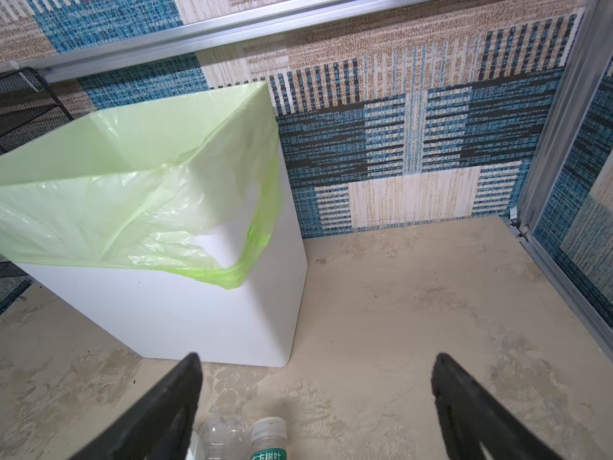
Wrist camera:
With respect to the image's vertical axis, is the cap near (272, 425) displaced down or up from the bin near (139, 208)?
down
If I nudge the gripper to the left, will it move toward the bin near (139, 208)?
yes
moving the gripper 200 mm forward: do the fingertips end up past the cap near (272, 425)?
yes
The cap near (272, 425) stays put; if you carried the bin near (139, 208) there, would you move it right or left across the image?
right
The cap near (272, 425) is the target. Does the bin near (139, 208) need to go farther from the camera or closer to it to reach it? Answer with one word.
farther
